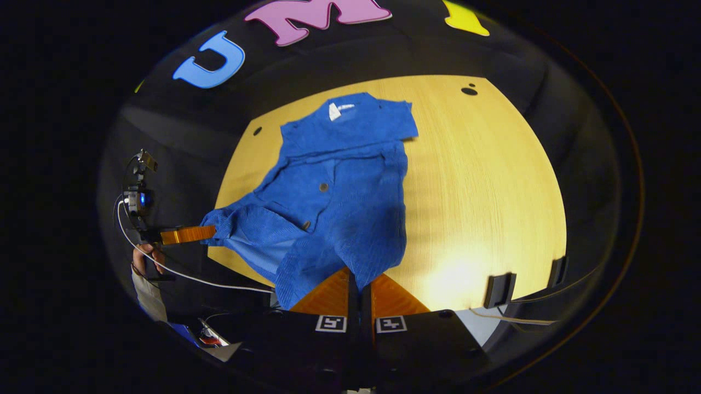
Input: Can you tell me which is farther away, the point at (x=301, y=239) or the point at (x=233, y=268)?
Output: The point at (x=233, y=268) lies farther out.
Input: Quick one: depth of the point at (x=329, y=85)? No need to be exact.
Output: It's 0.54 m away.
Input: From this vantage point, how far off is the point at (x=488, y=132)? No need to be exact.
Output: About 0.30 m.
Input: how about the point at (x=492, y=243), is it farther than 0.1 m from the camera
Reply YES or NO.
Output: YES
Input: Depth reading at the point at (x=318, y=306)? No need to be exact.
Output: Somewhere near 0.08 m.
Input: Depth of the point at (x=203, y=205) from the viewer? No need to be exact.
Output: 0.77 m from the camera.
Input: Determine the distance from the point at (x=318, y=306) to the point at (x=488, y=132). No need to be exact.
Output: 0.49 m or so.
